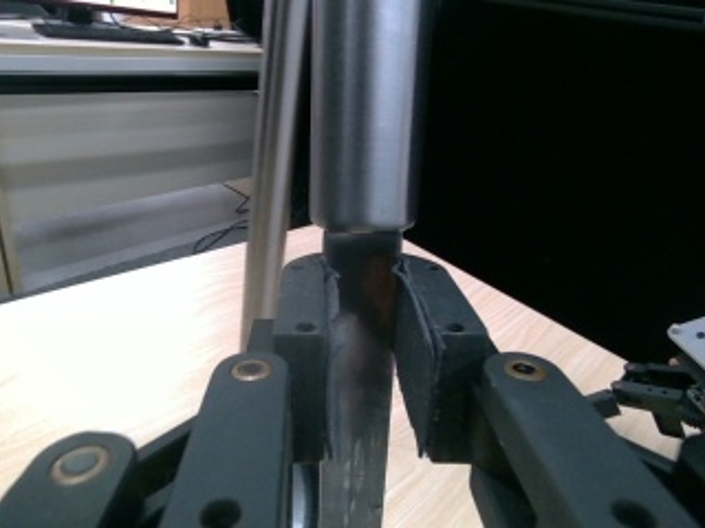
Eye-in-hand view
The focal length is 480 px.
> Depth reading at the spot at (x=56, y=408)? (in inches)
13.9 inches.
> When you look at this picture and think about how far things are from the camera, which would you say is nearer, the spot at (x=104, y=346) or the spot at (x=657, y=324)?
The spot at (x=104, y=346).
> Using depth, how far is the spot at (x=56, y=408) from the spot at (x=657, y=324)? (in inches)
47.1 inches.
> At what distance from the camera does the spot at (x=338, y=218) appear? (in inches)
3.8 inches.
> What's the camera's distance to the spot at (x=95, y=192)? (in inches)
58.7 inches.
